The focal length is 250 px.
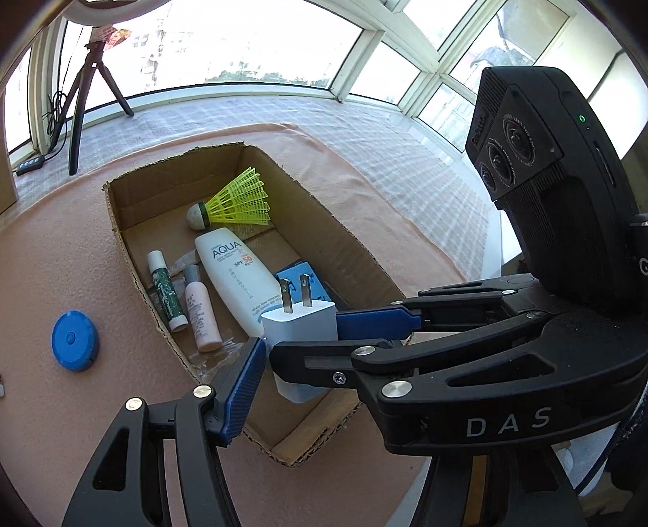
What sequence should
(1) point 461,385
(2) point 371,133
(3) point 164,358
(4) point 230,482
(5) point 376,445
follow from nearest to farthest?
(1) point 461,385, (4) point 230,482, (3) point 164,358, (5) point 376,445, (2) point 371,133

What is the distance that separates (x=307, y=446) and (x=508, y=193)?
0.165m

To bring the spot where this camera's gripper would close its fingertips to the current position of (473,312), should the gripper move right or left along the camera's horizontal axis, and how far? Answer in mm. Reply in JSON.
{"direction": "right", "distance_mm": 74}

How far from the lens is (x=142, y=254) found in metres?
0.186

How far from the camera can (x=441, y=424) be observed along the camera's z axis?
4.3 cm

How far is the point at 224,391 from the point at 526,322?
0.343 ft

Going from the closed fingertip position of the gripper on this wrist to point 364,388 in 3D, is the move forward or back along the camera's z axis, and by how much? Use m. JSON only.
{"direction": "back", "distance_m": 0.063}

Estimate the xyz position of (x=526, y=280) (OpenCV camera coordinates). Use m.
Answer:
(0.109, 0.002, 0.103)

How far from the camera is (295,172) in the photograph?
0.358m

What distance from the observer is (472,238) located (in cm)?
55.2

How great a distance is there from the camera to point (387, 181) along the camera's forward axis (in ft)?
1.592

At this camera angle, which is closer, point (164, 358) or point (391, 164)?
point (164, 358)

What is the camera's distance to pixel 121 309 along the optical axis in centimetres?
15.9

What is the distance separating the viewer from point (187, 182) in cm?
22.0

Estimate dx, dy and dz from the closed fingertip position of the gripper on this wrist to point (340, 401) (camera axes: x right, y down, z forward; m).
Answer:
(0.011, 0.056, 0.035)

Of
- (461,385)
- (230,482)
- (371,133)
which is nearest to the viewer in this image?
(461,385)

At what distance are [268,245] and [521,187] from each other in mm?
232

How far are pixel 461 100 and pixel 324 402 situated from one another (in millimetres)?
1623

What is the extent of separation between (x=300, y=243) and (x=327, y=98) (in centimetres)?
74.1

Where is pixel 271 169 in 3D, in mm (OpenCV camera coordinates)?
(-57, -114, 244)

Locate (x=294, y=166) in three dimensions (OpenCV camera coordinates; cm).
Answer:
(-5.0, -17.6, 36.8)

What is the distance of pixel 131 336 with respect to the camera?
15.3 cm

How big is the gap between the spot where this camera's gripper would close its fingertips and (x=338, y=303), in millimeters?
121

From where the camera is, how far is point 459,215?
588 mm

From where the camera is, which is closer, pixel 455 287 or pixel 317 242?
pixel 455 287

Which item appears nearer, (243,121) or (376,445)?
(376,445)

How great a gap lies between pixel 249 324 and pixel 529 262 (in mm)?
180
